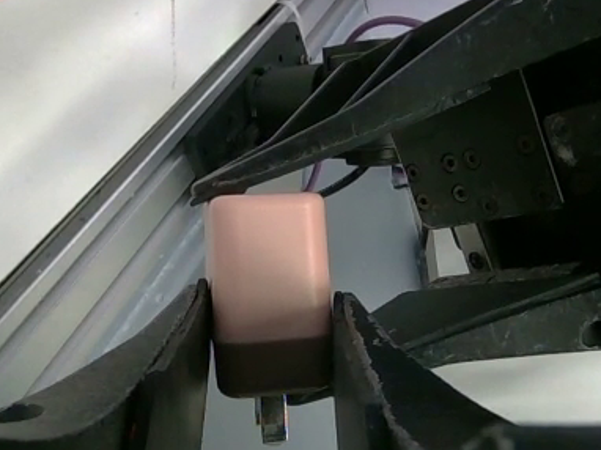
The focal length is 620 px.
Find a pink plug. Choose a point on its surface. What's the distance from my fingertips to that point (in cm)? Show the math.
Where the fingertips would meet: at (275, 302), depth ≈ 14.9 cm
Pink plug: at (265, 260), depth ≈ 13.3 cm
Forward = object depth − fingertip depth = 13.3 − 14.9 = -1.6 cm
Right of the fingertips ≈ -0.2 cm
Down from the fingertips ≈ -1.1 cm
Straight-line distance = √(forward² + right² + down²) = √((-1.6)² + (-0.2)² + (-1.1)²) = 2.0 cm
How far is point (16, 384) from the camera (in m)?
0.310
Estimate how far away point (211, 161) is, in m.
0.441
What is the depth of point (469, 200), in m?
0.186
